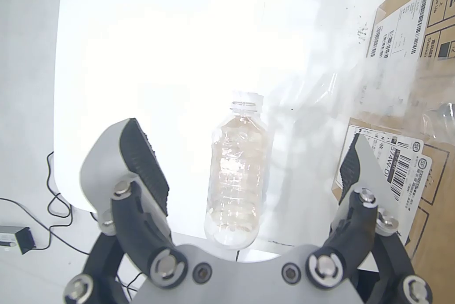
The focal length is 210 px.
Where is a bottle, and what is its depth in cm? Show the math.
Location: (240, 146)
Endpoints: (210, 167), (264, 173)
Span in the image = sqrt((264 - 210)^2 + (173 - 167)^2) = 54 px
Actual span: about 6.9 cm
Depth = focal length * actual span / span in the image = 210 * 6.9 / 54 = 26.8 cm
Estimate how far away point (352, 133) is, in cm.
25.1
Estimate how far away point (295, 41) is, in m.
0.256
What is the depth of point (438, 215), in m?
0.114
